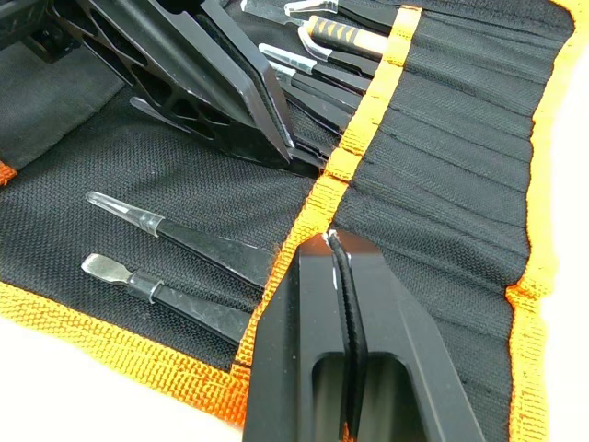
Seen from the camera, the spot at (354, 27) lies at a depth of 0.159 m.
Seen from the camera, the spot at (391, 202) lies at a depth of 0.116 m.
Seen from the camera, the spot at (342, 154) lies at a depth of 0.121 m.
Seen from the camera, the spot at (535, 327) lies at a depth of 0.095 m.
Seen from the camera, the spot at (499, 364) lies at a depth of 0.093 m.
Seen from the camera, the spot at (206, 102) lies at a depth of 0.100 m.
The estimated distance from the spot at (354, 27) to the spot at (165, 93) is 0.096 m.
